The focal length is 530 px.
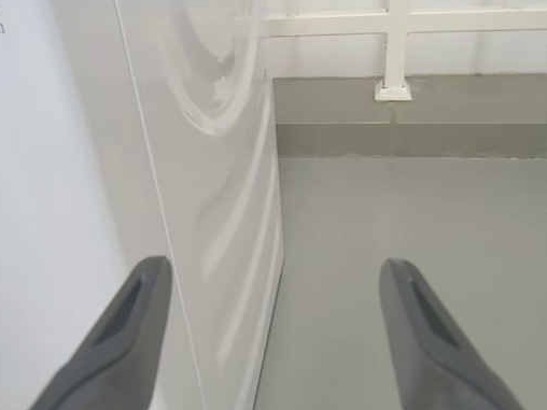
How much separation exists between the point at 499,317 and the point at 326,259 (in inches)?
8.85

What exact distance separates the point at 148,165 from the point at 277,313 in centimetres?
43.1

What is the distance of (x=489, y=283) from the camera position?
26.66 inches

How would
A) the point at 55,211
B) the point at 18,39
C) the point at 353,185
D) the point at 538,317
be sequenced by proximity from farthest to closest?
1. the point at 353,185
2. the point at 538,317
3. the point at 55,211
4. the point at 18,39

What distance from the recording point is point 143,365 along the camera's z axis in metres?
0.077

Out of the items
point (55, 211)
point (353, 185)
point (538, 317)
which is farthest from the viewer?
point (353, 185)

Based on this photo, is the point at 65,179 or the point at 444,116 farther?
the point at 444,116

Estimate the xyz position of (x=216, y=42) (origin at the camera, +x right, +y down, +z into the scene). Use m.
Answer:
(-0.041, -0.111, 0.357)

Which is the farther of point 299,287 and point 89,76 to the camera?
point 299,287

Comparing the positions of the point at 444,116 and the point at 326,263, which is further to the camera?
the point at 444,116

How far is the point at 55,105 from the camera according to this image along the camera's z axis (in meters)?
0.190

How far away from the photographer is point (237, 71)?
418 mm

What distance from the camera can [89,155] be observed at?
0.204m

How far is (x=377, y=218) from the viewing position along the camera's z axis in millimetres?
801

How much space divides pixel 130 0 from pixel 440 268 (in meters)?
0.585

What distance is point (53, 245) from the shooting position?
0.229 metres

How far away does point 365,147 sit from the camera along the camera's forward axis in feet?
3.126

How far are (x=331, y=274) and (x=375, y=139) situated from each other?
333mm

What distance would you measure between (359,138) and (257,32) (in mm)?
481

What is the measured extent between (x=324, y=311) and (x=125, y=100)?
1.558 feet

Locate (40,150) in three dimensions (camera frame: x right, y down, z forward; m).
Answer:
(-0.093, -0.021, 0.202)

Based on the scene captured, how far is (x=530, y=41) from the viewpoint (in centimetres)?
99.2

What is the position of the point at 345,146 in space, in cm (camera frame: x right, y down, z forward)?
(12.3, -10.3, 95.5)
